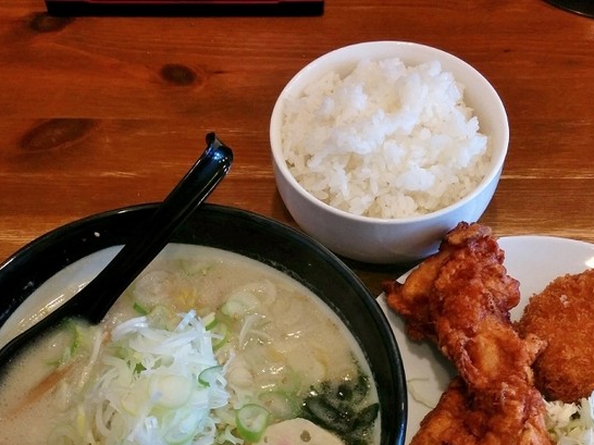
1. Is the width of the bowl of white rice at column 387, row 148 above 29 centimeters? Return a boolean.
false
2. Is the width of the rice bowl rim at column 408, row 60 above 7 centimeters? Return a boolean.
true
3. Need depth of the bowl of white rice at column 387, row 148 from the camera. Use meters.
around 0.526 meters
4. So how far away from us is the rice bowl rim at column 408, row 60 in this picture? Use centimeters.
around 57.3 centimeters
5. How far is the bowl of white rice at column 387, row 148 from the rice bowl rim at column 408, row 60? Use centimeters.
around 7.7 centimeters
